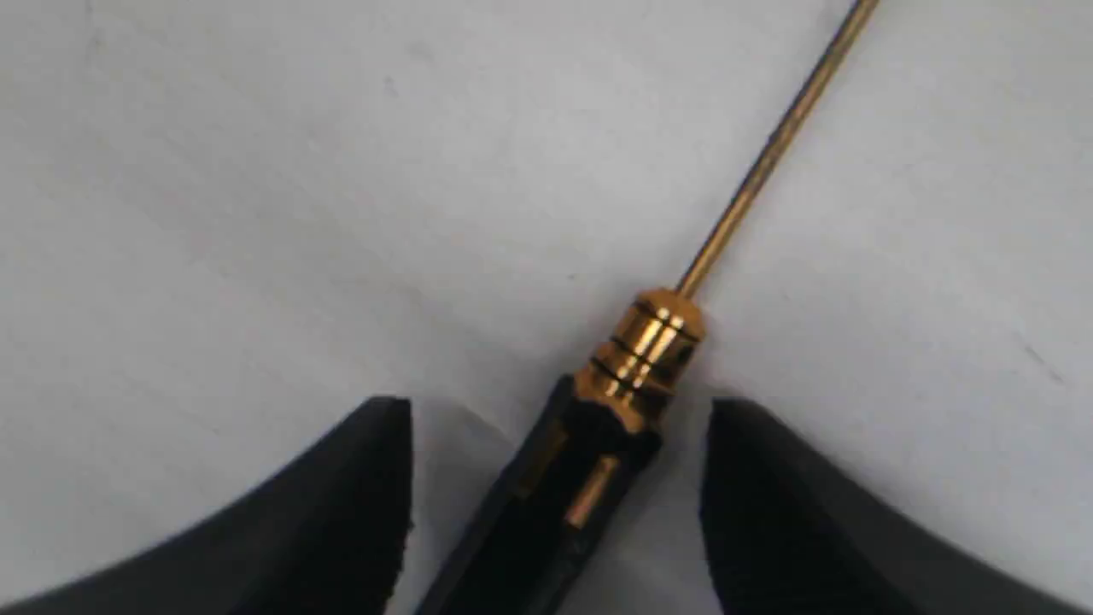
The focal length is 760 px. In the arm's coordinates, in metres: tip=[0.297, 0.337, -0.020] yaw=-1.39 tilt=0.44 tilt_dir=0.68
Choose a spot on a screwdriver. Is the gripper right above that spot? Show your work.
Screwdriver: pixel (635, 360)
Going straight down, the gripper lands at: (561, 456)
Error right in the picture ≈ 0.012 m
Error up in the picture ≈ 0.016 m
Picture right, in the arm's axes = (cos(yaw), sin(yaw)) = (cos(-1.39), sin(-1.39)) = (0.180, -0.984)
Picture up, in the arm's axes = (-sin(yaw), cos(yaw)) = (0.984, 0.180)
Move = error right × picture right + error up × picture up = 0.012 × (0.180, -0.984) + 0.016 × (0.984, 0.180) = (0.018, -0.009) m
Goal = tip + move = (0.297, 0.337) + (0.018, -0.009) = (0.315, 0.328) m
Length of the move = √(0.018² + (-0.009)²) = 0.02012 m
Lined up (within 0.02 m)? 0.02012 ≥ 0.02, so no
